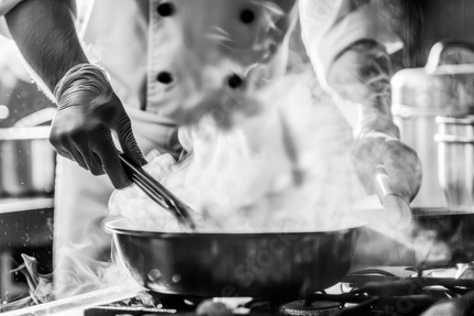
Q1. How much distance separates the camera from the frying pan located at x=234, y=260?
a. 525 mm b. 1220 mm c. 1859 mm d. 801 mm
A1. b

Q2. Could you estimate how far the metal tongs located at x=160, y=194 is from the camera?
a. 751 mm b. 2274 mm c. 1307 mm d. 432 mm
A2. c

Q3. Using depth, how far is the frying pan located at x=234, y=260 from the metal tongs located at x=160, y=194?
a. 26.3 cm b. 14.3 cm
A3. b

